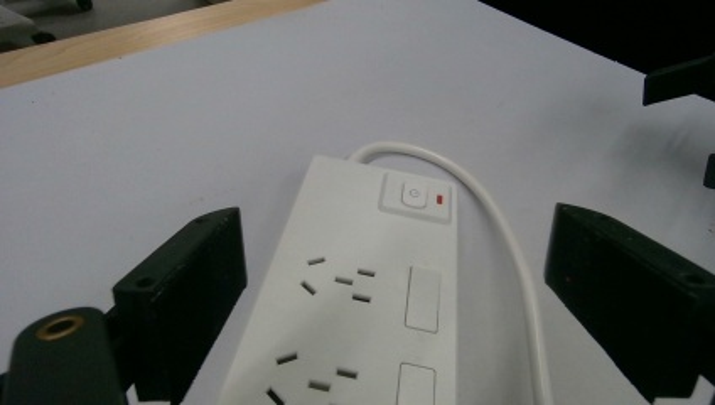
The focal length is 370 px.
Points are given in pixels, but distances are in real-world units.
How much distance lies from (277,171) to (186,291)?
0.17m

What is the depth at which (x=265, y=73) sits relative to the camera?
0.992ft

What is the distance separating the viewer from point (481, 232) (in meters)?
0.22

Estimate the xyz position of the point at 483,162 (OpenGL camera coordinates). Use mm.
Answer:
(89, 28, -259)

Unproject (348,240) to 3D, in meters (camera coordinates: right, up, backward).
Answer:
(-0.005, -0.018, -0.175)

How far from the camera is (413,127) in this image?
27.6 centimetres

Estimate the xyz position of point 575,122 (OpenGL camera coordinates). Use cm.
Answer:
(18.2, 6.7, -30.4)

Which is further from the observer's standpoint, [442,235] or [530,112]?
[530,112]

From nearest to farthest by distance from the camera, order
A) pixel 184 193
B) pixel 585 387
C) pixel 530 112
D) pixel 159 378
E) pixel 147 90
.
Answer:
pixel 159 378 < pixel 585 387 < pixel 184 193 < pixel 147 90 < pixel 530 112

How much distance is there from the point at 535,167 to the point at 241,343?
22.4 cm

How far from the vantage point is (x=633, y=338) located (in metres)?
0.07

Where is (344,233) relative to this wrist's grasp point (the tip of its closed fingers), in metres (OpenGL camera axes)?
(-0.016, -0.007, -0.063)

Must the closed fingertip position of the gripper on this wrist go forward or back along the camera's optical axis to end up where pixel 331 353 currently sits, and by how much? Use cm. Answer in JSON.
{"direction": "forward", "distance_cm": 2.7}

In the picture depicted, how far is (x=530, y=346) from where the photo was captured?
0.17m

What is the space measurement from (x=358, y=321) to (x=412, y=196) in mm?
74

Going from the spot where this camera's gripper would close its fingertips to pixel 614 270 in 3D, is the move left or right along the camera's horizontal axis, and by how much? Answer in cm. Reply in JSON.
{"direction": "right", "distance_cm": 4.4}

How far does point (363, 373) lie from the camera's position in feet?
0.45

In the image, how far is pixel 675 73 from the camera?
0.25m

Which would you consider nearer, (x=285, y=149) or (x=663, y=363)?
(x=663, y=363)

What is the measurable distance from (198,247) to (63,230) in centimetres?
16.6

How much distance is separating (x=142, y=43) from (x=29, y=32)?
139.2cm

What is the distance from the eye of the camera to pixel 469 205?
0.760 feet

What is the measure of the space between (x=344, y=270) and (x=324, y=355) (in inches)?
1.49

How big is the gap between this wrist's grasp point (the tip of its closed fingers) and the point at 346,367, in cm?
6.2

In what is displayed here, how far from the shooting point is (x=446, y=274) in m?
0.17

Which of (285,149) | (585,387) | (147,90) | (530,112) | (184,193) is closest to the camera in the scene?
(585,387)

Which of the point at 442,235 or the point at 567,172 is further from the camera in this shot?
the point at 567,172
